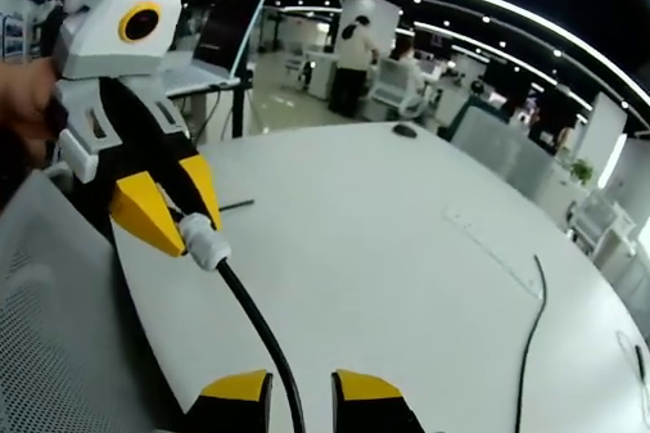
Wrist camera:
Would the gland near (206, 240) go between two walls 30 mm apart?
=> Yes
